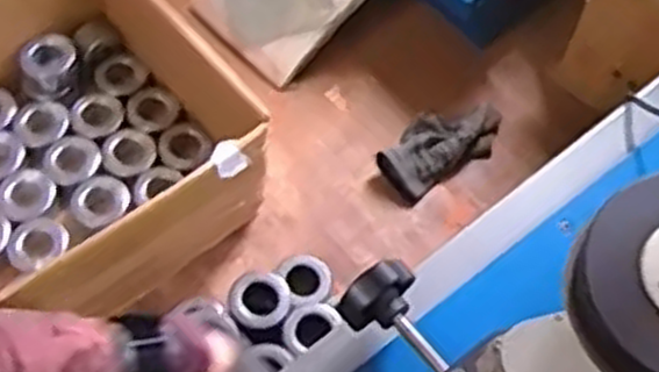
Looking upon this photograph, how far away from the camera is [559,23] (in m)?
1.160

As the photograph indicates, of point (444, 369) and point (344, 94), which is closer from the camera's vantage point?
point (444, 369)

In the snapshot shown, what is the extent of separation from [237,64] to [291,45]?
0.070 meters

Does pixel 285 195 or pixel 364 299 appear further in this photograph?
pixel 285 195

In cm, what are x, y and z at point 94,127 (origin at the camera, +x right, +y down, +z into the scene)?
(-26.3, -6.6, 100.6)

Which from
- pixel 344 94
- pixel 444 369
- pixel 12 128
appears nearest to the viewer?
pixel 444 369

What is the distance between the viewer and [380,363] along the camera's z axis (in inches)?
29.12

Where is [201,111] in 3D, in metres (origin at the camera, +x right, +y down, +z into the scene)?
(-0.144, -0.084, 1.017)

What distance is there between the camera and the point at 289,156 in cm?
105.2

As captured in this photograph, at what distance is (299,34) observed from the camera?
1.090 m

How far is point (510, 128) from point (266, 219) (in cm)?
32.2

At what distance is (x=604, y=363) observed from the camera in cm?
54.2

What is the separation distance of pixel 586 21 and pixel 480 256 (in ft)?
1.191

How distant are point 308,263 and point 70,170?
11.08 inches

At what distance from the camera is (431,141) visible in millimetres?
1049

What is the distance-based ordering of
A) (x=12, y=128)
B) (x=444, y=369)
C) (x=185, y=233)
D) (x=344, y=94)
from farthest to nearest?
(x=344, y=94) > (x=12, y=128) > (x=185, y=233) > (x=444, y=369)

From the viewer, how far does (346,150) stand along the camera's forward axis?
3.506 feet

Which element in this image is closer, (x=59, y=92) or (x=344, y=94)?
(x=59, y=92)

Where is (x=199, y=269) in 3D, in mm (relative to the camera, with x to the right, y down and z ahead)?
(-140, 90, 979)

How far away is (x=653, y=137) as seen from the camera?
81.9 cm

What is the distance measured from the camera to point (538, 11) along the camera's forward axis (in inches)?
46.84

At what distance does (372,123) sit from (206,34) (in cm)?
23.6

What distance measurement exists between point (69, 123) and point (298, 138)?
0.866 feet
